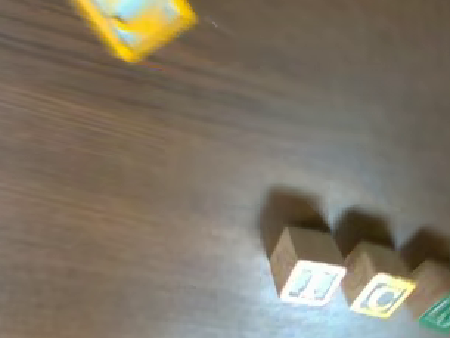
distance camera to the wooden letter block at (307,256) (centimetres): 25
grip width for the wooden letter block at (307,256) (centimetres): 4
